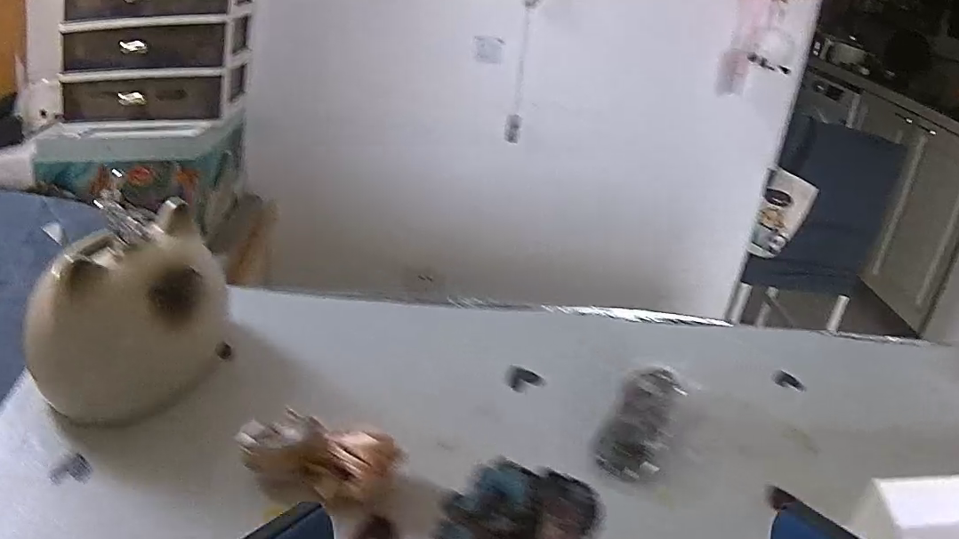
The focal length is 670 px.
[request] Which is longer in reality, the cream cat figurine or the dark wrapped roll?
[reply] cream cat figurine
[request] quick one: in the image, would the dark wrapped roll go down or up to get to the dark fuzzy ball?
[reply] down
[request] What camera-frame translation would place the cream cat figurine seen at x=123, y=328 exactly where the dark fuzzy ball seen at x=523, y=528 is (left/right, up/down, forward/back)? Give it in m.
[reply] 0.27 right, 0.11 down, 0.03 back
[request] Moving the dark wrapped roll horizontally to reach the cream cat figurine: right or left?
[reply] left
